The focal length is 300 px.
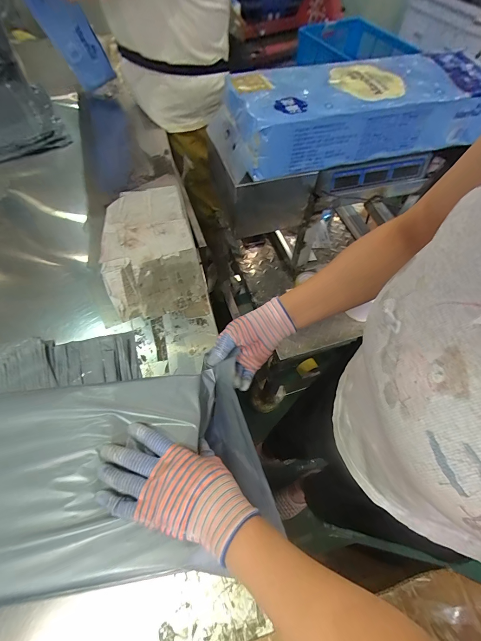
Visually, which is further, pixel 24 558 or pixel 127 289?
pixel 127 289

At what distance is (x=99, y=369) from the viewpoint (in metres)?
0.487

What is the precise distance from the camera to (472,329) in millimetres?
177

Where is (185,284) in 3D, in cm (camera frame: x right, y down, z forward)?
(-11.1, -6.8, 61.1)

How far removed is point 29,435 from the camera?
1.069ft

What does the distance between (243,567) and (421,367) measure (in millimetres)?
211

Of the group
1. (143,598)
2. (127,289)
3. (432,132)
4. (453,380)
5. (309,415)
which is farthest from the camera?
(309,415)

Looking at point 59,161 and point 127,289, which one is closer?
point 127,289

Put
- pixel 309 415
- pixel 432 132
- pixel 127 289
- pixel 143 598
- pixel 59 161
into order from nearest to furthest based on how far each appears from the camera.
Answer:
pixel 143 598, pixel 127 289, pixel 432 132, pixel 59 161, pixel 309 415

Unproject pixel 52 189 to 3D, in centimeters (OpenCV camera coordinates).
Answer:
(-61.3, -42.1, 101.9)

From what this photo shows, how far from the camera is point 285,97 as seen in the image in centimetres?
63.9

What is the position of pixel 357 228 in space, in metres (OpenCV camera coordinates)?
(0.464, -0.355, 1.218)

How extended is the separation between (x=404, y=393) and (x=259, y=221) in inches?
26.87

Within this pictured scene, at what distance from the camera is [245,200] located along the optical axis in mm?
759

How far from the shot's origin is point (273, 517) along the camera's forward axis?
0.326 metres

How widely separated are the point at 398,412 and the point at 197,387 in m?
0.245

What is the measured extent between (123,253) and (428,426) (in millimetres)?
635

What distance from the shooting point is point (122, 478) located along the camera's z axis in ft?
0.978

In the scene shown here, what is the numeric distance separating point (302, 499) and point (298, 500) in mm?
14

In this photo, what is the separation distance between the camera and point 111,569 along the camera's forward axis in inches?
10.67

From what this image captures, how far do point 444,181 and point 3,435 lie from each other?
55.0 centimetres

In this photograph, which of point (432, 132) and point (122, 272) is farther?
point (432, 132)

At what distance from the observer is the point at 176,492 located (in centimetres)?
28.3
